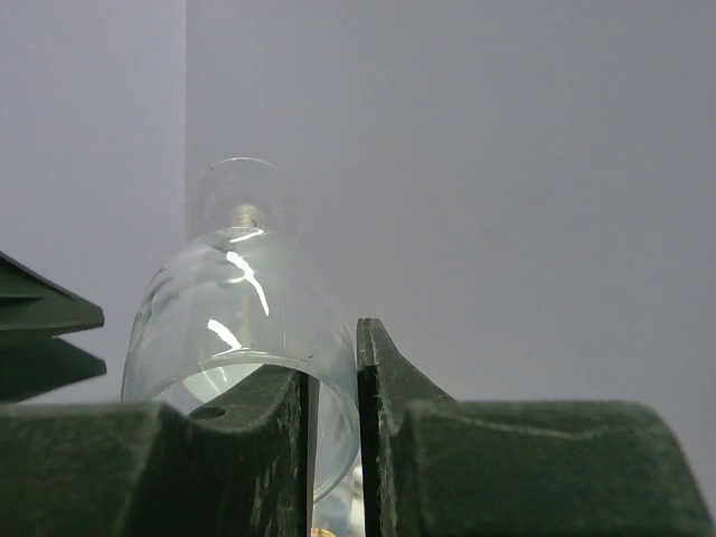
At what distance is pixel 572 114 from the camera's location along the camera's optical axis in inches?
22.97

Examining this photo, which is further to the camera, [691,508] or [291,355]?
[291,355]

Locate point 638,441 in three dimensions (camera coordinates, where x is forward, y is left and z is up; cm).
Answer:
(3.3, -2.1, -1.3)

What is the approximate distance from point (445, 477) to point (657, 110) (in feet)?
2.182

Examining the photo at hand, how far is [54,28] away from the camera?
589 millimetres

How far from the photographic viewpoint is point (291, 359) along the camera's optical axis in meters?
0.104

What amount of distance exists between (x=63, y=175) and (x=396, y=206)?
0.494m

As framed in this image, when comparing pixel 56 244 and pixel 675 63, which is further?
pixel 56 244

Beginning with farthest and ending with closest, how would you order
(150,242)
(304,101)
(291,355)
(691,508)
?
(150,242) → (304,101) → (291,355) → (691,508)

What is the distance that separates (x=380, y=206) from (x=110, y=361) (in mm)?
533

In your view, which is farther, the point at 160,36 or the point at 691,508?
the point at 160,36

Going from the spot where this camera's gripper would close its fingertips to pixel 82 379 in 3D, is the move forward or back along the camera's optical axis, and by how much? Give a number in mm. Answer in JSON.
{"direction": "forward", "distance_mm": 199}

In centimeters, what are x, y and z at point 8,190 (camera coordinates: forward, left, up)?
(56.7, 45.8, 10.4)

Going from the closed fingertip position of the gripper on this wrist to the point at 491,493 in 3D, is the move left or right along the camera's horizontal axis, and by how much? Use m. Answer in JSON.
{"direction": "right", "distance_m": 0.016}

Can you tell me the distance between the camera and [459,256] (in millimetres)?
679

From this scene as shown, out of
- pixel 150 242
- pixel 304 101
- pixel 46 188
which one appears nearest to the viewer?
pixel 46 188

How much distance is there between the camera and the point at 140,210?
0.761m

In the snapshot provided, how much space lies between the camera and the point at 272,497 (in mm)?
64

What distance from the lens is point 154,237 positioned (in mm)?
798

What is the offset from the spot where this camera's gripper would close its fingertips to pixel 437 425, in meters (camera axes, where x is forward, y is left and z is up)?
(-0.115, -0.013, 0.006)

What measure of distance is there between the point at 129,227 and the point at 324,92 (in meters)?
0.401

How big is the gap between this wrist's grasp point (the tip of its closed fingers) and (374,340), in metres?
0.032

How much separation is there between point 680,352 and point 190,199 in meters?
0.826

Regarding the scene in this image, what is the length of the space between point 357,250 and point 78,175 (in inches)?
17.29

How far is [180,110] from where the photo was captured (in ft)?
2.651

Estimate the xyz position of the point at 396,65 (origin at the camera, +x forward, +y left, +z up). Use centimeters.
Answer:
(66.1, -5.5, 30.9)

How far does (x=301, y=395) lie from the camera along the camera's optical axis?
9.1 cm
